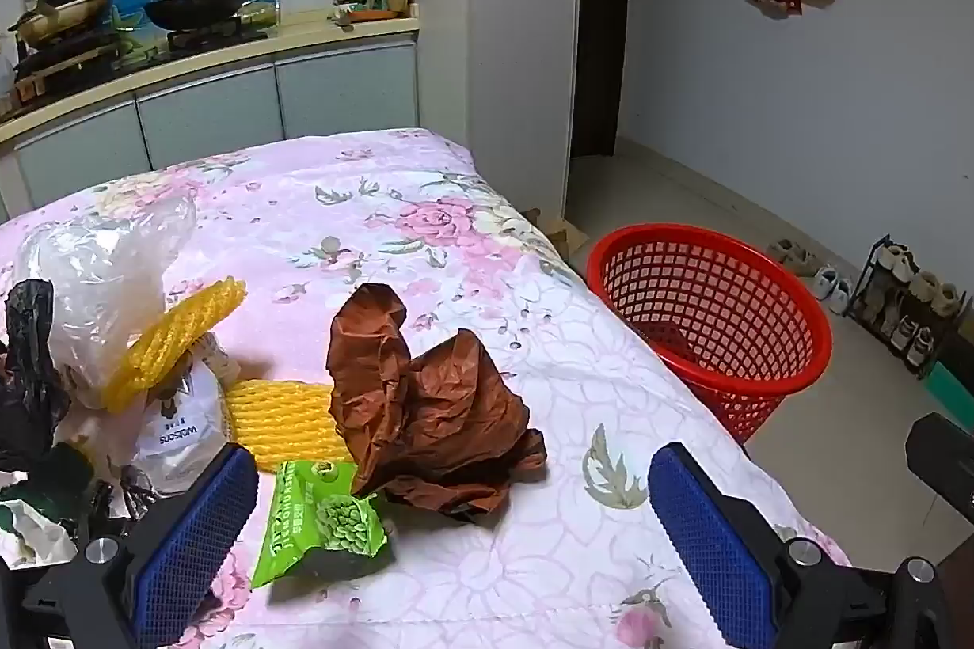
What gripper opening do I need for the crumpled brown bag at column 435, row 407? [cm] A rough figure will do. 6cm
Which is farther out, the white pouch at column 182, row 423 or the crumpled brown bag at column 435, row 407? the white pouch
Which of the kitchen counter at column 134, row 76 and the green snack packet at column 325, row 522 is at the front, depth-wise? the green snack packet
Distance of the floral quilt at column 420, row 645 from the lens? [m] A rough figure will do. 0.14m
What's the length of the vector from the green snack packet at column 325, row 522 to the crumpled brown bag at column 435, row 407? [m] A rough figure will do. 0.06m
